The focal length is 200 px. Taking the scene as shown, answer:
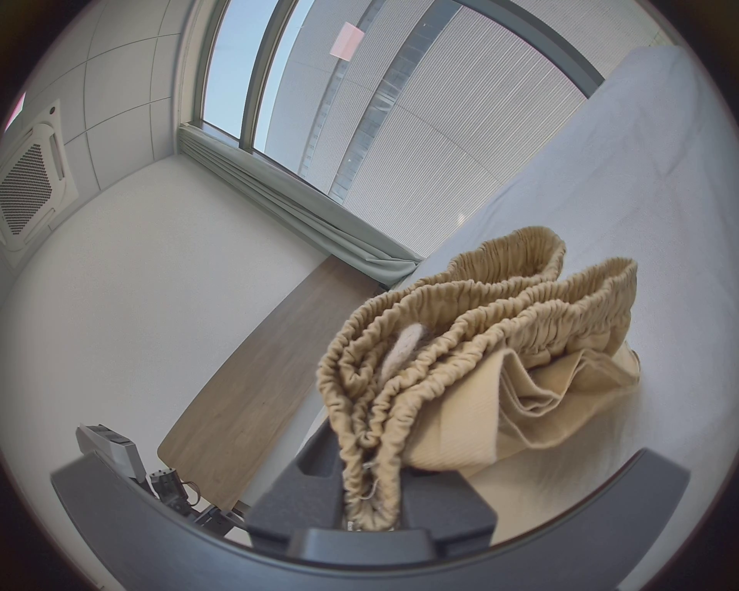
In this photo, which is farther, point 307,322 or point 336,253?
point 336,253

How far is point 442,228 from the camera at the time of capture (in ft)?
3.47

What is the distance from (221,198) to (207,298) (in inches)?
35.30

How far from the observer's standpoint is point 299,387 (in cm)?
84.3

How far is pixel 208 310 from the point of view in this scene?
0.86 metres

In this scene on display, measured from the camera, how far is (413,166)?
3.019 feet

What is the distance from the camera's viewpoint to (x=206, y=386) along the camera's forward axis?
0.68 metres

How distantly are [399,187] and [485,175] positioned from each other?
1.497 ft

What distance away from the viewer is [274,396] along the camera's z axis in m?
0.78

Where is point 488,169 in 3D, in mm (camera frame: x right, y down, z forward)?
(584, -615, 780)

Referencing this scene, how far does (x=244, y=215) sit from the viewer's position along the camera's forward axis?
1250mm

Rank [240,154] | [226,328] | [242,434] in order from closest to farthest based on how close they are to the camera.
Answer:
[242,434]
[226,328]
[240,154]

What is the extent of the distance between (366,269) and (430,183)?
60.8 centimetres

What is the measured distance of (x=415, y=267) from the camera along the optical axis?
3.683 feet

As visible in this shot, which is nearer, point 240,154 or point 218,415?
point 218,415

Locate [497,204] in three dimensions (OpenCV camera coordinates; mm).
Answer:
(476, -339, 621)

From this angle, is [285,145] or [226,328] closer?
[226,328]

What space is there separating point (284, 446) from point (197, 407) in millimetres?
410

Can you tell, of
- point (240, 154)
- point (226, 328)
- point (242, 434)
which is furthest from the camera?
point (240, 154)

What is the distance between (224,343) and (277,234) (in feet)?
2.65

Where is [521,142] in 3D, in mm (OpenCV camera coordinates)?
(707, -709, 630)

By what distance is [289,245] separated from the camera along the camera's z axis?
1279 millimetres

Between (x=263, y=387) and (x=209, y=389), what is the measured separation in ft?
0.82
